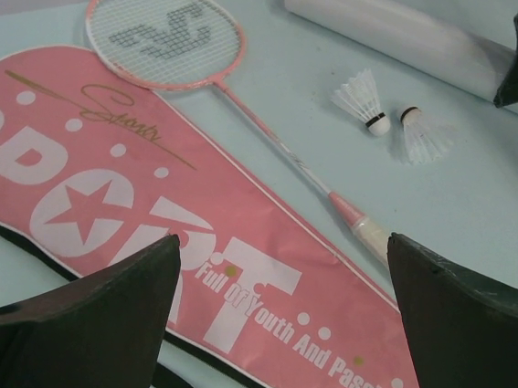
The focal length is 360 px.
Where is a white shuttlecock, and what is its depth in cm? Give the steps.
Position in the image: (356, 96)
Endpoints: (349, 79), (370, 132)
Apparent size = sqrt((370 - 349)^2 + (132 - 79)^2) = 57 px
Physical size ≈ 7.0 cm
Distance = focal length * physical size / apparent size = 360 * 7.0 / 57 = 44.2 cm
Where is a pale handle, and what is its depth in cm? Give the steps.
Position in the image: (367, 231)
Endpoints: (368, 249), (384, 232)
Apparent size = sqrt((384 - 368)^2 + (249 - 232)^2) = 23 px
Physical size ≈ 2.5 cm
Distance = focal length * physical size / apparent size = 360 * 2.5 / 23 = 39.1 cm
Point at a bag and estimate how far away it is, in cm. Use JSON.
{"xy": [103, 172], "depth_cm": 39.5}
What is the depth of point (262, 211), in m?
0.39
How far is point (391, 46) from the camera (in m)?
0.49
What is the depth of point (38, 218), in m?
0.36
